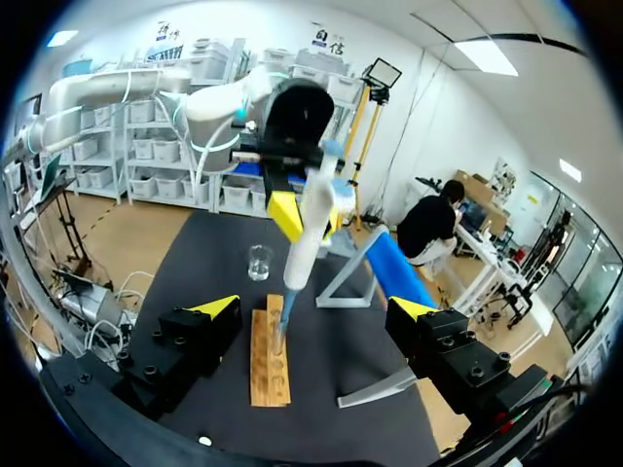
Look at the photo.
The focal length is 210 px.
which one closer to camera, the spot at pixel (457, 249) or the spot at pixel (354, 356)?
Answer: The spot at pixel (354, 356)
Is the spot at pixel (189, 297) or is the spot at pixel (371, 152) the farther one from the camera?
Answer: The spot at pixel (371, 152)
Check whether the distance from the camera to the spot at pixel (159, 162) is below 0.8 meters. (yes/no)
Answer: No
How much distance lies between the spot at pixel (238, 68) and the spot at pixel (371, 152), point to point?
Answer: 1.81 meters
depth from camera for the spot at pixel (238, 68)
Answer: 1.36 meters
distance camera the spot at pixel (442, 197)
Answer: 1.41 meters
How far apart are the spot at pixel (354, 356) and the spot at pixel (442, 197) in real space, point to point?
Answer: 1.45 meters
